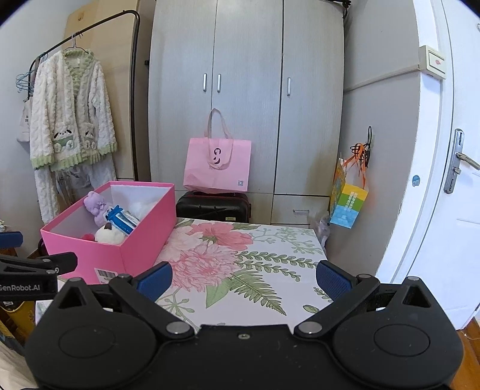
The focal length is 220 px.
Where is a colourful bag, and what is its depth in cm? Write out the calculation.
Position in the image: (217, 167)
Endpoints: (188, 148), (250, 155)
Size in pixels = √((250 - 188)² + (155 - 148)²) = 62 px
Actual size ≈ 30.9 cm
Depth = focal length · actual size / size in pixels = 220 · 30.9 / 62 = 109.6 cm
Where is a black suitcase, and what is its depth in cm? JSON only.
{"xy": [224, 207], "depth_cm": 103.5}
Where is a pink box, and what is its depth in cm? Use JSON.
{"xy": [137, 253], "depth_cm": 34.6}
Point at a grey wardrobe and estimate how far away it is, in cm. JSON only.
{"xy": [217, 53], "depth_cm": 92.2}
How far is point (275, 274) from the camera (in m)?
0.422
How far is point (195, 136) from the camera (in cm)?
110.7
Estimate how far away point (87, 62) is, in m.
0.786
